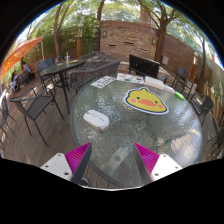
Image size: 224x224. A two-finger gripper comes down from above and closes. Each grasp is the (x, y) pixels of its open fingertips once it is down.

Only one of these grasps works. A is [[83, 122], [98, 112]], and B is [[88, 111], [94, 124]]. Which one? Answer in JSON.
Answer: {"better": "A", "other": "finger_hits_object"}

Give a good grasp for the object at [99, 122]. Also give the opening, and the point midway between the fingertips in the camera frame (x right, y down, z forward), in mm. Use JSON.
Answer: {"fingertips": [[87, 127], [104, 114]], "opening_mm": 88, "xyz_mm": [-56, 31, 308]}

